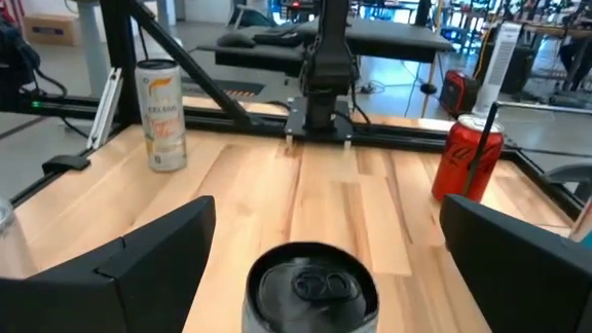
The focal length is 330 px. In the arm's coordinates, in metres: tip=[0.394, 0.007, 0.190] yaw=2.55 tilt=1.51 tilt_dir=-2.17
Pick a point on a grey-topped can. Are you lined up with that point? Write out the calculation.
Grey-topped can: pixel (311, 291)
Going straight down, the gripper lands at: (317, 309)
Gap right in the picture ~ -0.002 m
Gap up in the picture ~ 0.008 m
Picture right, in the arm's axes = (cos(yaw), sin(yaw)) = (cos(2.55), sin(2.55)) = (-0.830, 0.558)
Picture up, in the arm's axes = (-sin(yaw), cos(yaw)) = (-0.558, -0.830)
Move = gap right * picture right + gap up * picture up = -0.002 * (-0.830, 0.558) + 0.008 * (-0.558, -0.830) = (-0.003, -0.008) m
Goal = tip + move = (0.394, 0.007) + (-0.003, -0.008) = (0.391, -0.001) m
Length of the move = sqrt((-0.003)**2 + (-0.008)**2) = 0.009 m
Lined up (within 0.02 m)? 0.009 < 0.02, so yes
